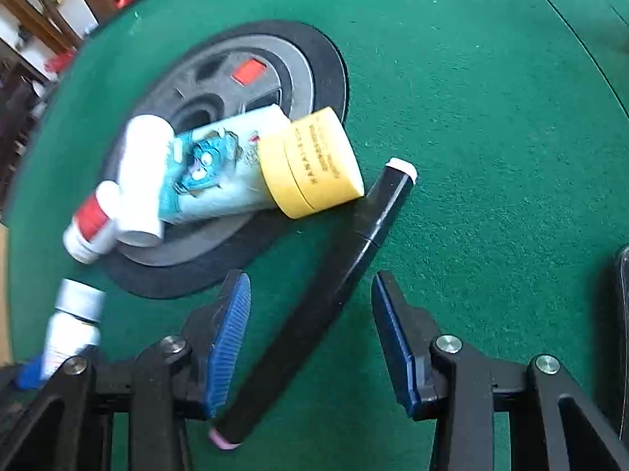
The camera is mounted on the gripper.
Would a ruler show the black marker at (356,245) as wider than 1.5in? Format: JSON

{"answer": false}

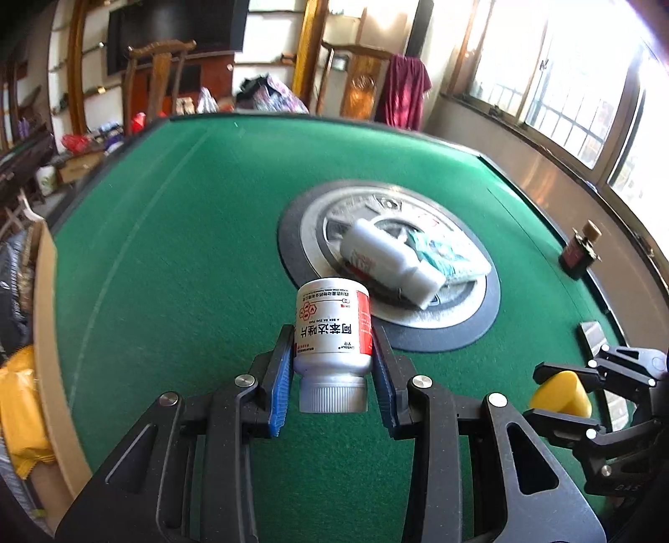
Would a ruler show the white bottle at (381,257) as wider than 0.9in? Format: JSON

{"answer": true}

